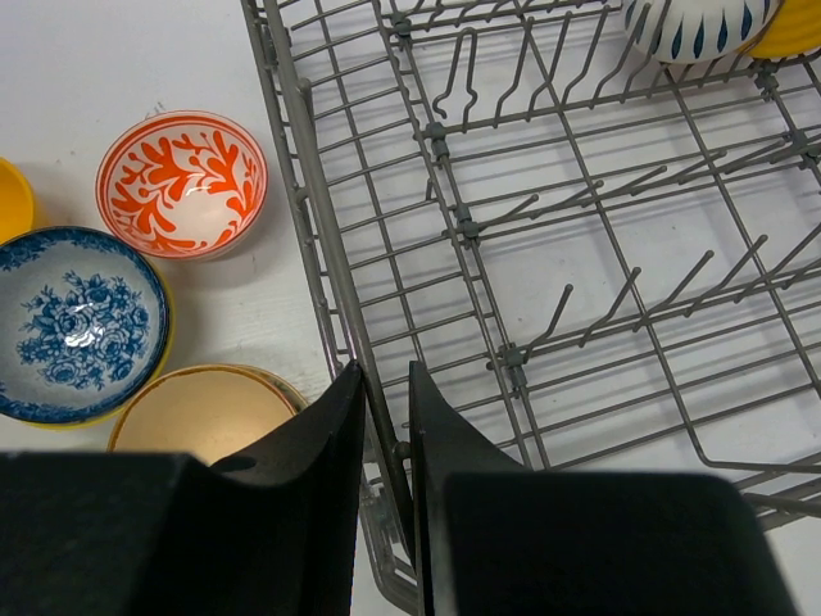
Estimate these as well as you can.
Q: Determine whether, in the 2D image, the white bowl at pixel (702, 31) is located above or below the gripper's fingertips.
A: The white bowl at pixel (702, 31) appears above the gripper's fingertips in the 2D image.
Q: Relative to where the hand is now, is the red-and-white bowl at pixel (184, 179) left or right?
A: Going by the photo, left.
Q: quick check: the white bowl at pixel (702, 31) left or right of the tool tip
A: Right, that's it.
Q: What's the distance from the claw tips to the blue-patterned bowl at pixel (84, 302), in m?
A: I'd put it at 0.290 meters.
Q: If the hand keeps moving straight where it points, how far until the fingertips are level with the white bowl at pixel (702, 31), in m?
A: That'd be 0.303 meters.
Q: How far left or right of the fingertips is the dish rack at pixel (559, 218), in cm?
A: Roughly 12.9 centimeters to the right for the dish rack at pixel (559, 218).
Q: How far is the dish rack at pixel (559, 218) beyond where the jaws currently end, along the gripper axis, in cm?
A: About 24.7 centimeters along the axis.
